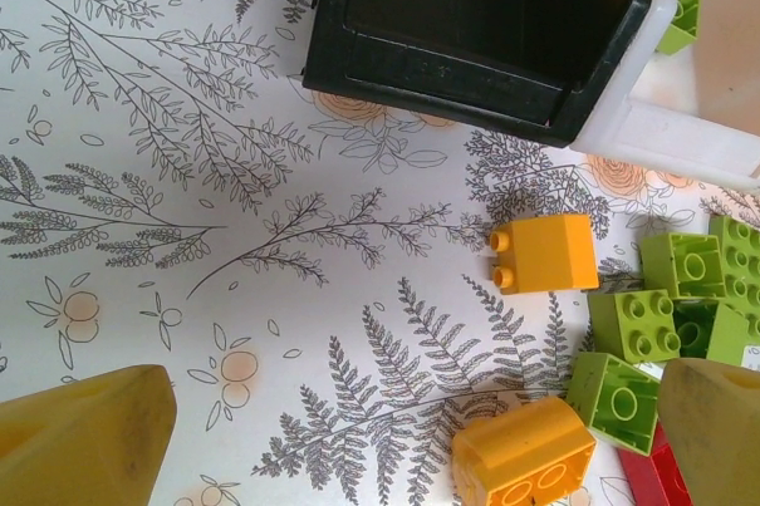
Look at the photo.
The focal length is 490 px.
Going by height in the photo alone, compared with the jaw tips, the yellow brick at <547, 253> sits higher.
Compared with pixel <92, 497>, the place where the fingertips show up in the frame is higher.
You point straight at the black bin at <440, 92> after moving 0.5 inches right and 1.0 inches up.
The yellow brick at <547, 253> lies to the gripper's right.
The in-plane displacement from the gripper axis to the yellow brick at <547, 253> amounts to 2.2 inches right and 1.4 inches down.
